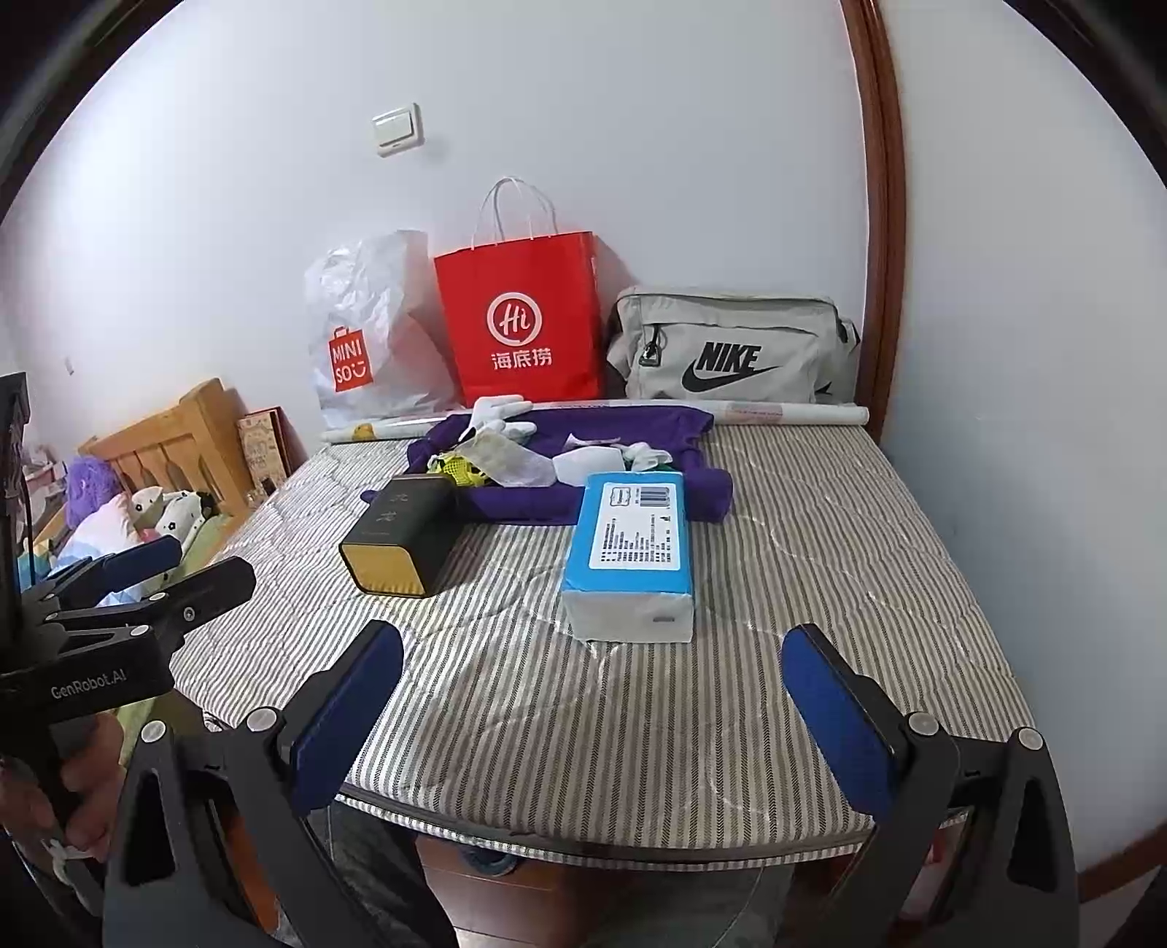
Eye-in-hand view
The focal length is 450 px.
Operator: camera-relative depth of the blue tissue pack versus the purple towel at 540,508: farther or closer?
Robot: Closer.
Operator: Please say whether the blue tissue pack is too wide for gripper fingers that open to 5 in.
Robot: No.
